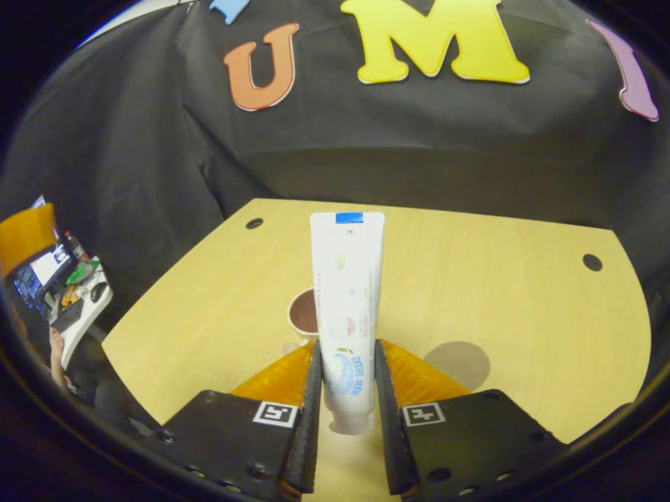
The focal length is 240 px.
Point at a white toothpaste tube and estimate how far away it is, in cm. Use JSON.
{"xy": [346, 232], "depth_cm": 10.8}
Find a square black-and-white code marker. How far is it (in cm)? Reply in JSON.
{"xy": [276, 413], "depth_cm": 5.8}
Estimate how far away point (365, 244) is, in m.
0.11
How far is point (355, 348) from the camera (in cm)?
11.1
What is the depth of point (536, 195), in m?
0.42
